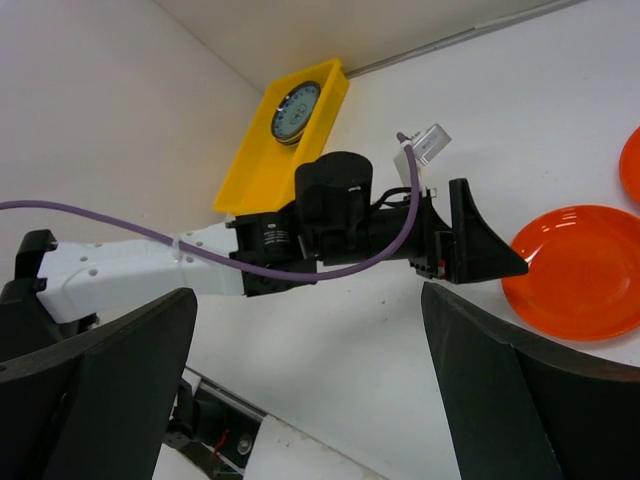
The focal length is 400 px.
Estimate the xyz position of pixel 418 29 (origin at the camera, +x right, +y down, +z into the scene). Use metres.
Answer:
(0.182, -0.404, 0.741)

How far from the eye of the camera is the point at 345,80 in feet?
2.789

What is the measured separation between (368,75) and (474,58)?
0.794ft

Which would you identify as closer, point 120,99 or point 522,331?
point 522,331

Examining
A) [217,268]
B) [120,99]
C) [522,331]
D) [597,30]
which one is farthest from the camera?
[120,99]

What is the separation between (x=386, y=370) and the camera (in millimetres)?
516

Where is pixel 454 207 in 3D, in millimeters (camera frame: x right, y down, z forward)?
(122, -33, 364)

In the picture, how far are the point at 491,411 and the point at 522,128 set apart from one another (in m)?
0.543

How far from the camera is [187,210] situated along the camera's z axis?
94.7 cm

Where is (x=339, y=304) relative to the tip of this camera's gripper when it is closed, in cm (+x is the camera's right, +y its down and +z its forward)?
(3.2, 7.6, 46.6)

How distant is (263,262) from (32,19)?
752 mm

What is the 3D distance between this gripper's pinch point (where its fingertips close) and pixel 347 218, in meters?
0.213

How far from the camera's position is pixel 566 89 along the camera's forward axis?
0.519 m

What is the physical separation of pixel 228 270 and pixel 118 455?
274mm

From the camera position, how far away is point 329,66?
0.848 metres

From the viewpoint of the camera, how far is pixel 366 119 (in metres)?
0.772

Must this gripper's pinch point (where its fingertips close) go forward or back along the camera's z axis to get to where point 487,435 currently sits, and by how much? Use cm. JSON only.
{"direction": "back", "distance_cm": 5.7}

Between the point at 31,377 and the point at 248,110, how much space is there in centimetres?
108.0

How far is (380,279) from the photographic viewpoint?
1.917 feet

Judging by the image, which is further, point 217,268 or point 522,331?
point 217,268

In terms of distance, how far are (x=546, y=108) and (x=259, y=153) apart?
0.636 m

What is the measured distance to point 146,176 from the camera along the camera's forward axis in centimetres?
87.8

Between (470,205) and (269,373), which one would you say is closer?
(470,205)

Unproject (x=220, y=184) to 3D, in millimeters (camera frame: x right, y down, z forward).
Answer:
(-259, -149, 1008)

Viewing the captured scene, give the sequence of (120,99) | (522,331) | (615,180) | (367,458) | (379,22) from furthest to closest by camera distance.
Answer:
1. (120,99)
2. (379,22)
3. (367,458)
4. (615,180)
5. (522,331)

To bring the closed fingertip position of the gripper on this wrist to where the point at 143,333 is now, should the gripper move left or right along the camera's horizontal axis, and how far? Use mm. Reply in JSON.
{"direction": "left", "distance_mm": 43}

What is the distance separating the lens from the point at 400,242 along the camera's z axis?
1.158ft
